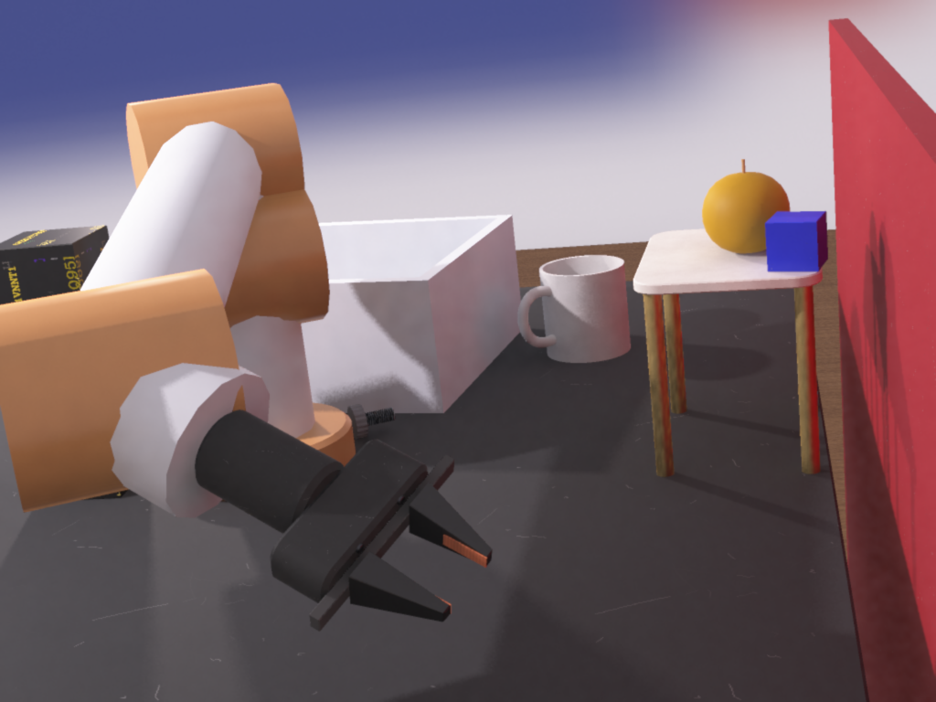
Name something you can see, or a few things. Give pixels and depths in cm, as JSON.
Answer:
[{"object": "mug", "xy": [580, 309], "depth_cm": 132.3}, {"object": "bolt", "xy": [367, 419], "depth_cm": 119.7}]

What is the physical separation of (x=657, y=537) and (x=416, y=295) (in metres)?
0.361

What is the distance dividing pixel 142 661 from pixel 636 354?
0.632m

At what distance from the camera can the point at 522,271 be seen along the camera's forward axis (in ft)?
18.311

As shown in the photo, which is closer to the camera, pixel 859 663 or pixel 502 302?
pixel 859 663

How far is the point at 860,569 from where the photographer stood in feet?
4.705

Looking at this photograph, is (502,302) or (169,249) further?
(502,302)

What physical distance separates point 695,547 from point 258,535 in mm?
315

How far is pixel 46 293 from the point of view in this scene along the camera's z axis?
1.082 metres

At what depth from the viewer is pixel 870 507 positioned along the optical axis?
1.243m

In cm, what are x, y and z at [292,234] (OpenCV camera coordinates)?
(-13.2, -8.7, 106.5)

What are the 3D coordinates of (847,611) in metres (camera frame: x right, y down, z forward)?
(0.220, 0.150, 0.822)

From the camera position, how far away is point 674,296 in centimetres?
114.7

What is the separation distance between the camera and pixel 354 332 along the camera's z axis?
4.079 feet

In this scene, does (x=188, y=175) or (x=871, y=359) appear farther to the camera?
(x=871, y=359)

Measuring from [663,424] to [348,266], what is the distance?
55.8 cm

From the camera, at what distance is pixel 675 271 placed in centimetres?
102.2

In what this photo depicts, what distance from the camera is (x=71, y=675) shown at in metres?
0.848
